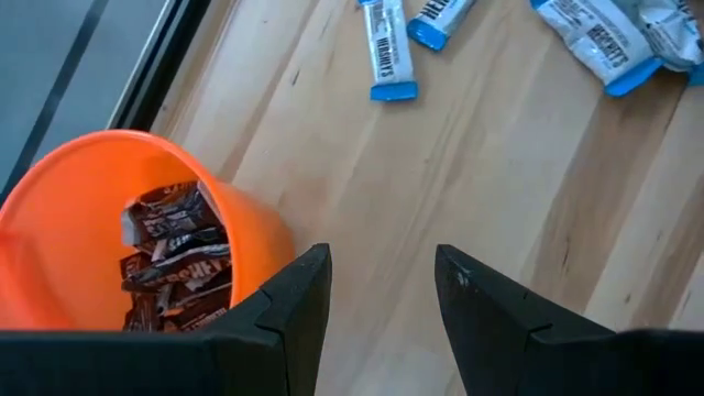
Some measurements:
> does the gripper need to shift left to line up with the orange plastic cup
Yep.
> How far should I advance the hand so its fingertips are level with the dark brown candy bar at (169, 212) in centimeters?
Approx. 9.2 centimeters.
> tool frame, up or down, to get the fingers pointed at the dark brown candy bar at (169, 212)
Down.
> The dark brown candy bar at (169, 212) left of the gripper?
Yep.
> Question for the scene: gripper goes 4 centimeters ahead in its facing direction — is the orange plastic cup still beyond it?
Yep.
